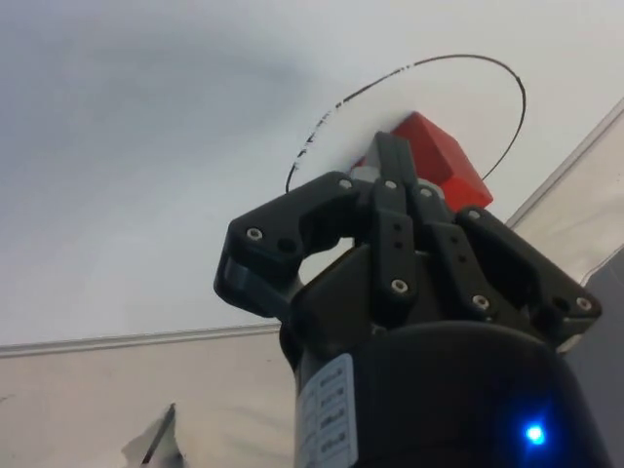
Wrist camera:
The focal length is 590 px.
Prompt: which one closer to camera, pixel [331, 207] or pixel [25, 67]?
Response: I'd say pixel [331, 207].

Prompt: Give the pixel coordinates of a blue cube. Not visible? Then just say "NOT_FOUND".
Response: NOT_FOUND

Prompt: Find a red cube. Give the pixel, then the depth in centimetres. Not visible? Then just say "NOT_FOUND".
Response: [444, 161], 31.6 cm

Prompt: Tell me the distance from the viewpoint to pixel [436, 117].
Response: About 36.0 cm from the camera.

